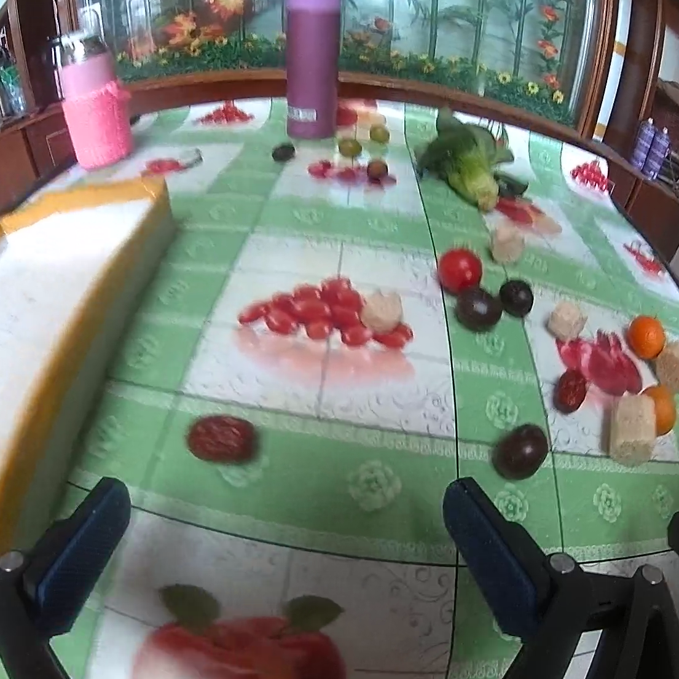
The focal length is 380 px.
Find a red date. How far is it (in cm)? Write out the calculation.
Position in the image: (222, 438)
Endpoints: (223, 414), (223, 464)
Span in pixels = 464 - 414 = 50 px
Actual span ~ 2.0 cm
Depth = focal length * actual span / span in pixels = 380 * 2.0 / 50 = 15.2 cm
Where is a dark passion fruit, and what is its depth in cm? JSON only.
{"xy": [520, 452], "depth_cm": 13.8}
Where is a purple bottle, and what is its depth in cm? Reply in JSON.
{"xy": [311, 59], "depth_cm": 31.9}
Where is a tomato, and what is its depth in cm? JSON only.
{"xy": [459, 269], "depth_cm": 20.3}
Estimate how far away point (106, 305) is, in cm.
16.9
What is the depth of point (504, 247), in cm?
23.5
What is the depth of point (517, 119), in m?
0.837
